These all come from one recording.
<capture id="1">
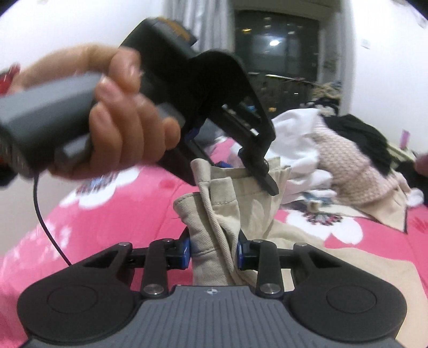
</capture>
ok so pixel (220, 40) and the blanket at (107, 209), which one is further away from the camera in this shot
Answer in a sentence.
Pixel (220, 40) is more distant.
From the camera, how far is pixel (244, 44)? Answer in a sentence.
I'd estimate 267.8 cm.
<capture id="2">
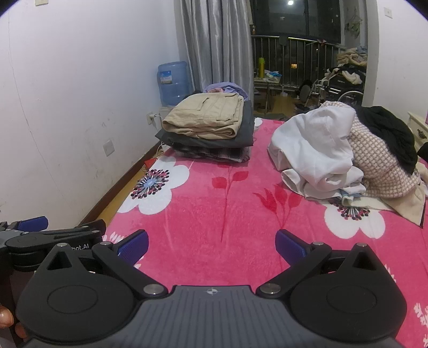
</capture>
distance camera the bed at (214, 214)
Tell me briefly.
Roughly 44.4 cm from the viewpoint.
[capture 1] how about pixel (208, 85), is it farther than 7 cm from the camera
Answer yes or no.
Yes
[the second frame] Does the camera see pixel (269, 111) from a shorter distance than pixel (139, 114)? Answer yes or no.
No
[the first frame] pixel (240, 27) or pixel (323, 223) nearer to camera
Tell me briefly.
pixel (323, 223)
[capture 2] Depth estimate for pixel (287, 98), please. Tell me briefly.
Somewhere near 266.3 cm.
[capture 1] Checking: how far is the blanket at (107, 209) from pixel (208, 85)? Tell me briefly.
Looks like 33.0 cm.
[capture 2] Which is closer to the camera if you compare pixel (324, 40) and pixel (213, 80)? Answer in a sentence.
That's pixel (213, 80).
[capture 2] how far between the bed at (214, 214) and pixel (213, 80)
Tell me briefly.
Around 146.6 cm, point to point.
